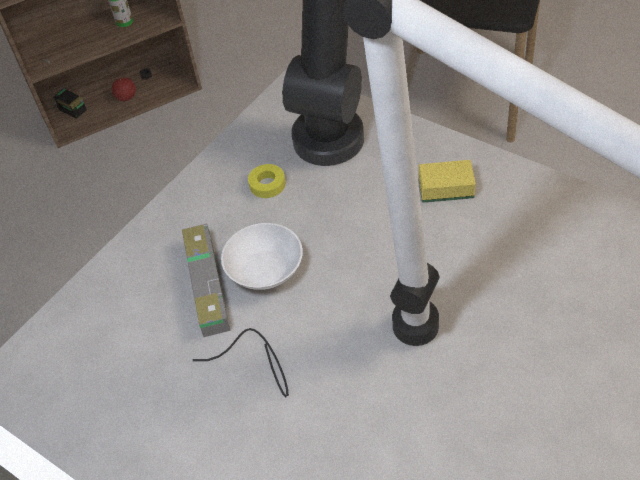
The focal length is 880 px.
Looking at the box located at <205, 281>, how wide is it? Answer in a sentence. The physical width of the box located at <205, 281> comes out to 4 cm.
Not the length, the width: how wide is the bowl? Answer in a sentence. To fit around the bowl, the fingers should spread 12 cm.
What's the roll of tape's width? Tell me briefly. Measured across, the roll of tape comes to 6 cm.
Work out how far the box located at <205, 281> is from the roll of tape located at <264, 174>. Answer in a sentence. Measured point to point, the box located at <205, 281> and the roll of tape located at <264, 174> are 26 cm apart.
